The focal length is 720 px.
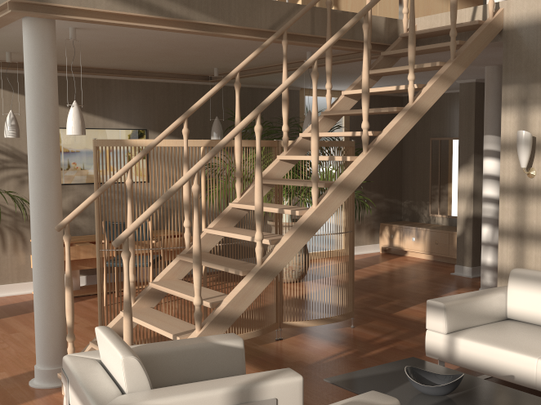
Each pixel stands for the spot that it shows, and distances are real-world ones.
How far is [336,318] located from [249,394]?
3.12 m

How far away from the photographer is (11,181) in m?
7.99

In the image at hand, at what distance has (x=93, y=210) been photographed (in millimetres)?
8497

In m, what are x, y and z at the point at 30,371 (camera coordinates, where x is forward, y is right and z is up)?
(5.28, -1.70, -1.20)

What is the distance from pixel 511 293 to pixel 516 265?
1.96ft

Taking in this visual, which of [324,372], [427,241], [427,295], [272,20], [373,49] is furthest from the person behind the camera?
[427,241]

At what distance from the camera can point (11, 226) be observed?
26.3ft

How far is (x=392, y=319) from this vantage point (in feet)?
21.7

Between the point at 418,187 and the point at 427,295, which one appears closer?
the point at 427,295

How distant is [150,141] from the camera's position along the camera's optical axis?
17.0 feet

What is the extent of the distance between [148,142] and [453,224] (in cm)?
628

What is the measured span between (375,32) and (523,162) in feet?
5.81

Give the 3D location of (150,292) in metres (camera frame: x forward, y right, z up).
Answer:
(4.99, -0.81, -0.61)

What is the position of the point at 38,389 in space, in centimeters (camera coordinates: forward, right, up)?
(486, -152, -123)

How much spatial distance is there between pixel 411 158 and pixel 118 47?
5.62 meters

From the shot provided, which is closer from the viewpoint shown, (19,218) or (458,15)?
(458,15)

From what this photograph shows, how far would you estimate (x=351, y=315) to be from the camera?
6.28 meters

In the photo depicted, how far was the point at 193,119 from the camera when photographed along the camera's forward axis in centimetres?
914

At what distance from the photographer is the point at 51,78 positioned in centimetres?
482

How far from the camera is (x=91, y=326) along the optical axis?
6580 mm

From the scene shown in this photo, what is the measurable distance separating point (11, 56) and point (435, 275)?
17.5 feet

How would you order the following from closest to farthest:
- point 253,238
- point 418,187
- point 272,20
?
point 253,238 < point 272,20 < point 418,187

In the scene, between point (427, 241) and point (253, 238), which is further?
point (427, 241)
